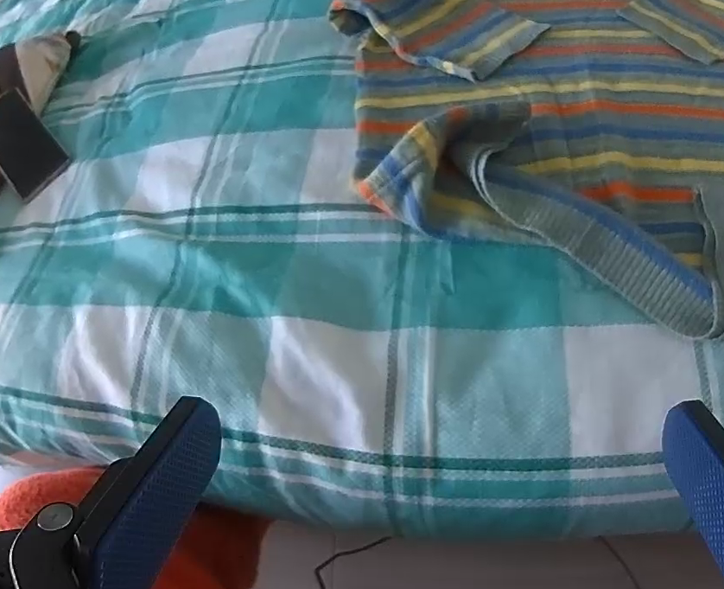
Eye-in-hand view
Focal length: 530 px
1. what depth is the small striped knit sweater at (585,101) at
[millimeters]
The camera is separated from the small striped knit sweater at (585,101) by 343 mm.
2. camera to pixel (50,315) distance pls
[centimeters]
From the viewpoint of this photo, pixel (50,315) is 37 cm away.
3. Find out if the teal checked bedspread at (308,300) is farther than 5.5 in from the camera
yes
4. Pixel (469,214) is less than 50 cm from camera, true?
yes
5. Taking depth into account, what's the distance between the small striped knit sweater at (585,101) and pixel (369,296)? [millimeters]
Pixel (369,296) lies at a distance from the small striped knit sweater at (585,101) of about 211 mm.
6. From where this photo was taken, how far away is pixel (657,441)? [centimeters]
Measured from the camera, pixel (657,441) is 24 cm away.
